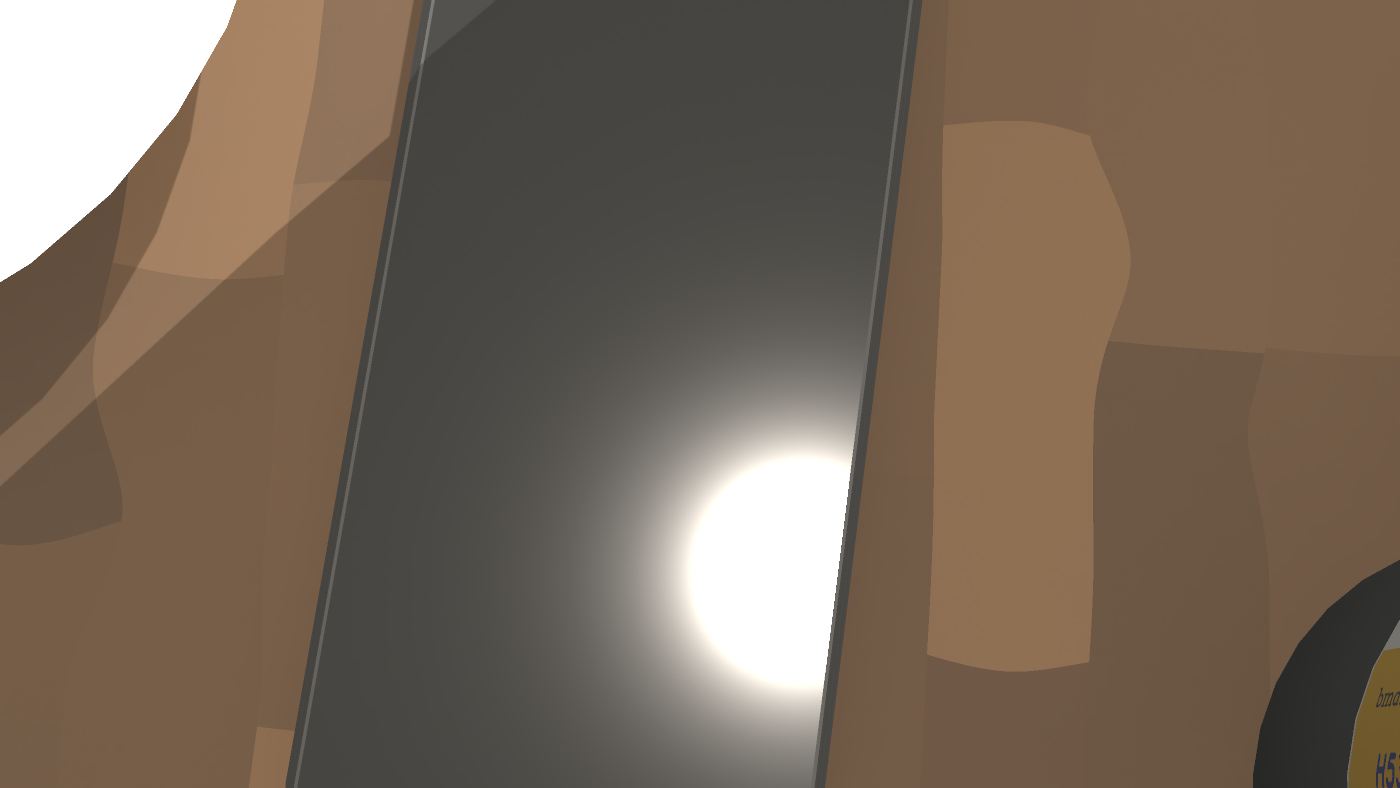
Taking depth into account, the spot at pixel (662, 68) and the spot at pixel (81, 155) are 8.2 cm apart.
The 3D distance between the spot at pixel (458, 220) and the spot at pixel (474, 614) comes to 5.6 cm.
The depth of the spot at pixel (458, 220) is 27.9 cm.
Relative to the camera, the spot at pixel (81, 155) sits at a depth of 26.7 cm.
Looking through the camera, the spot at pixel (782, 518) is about 27.1 cm away.
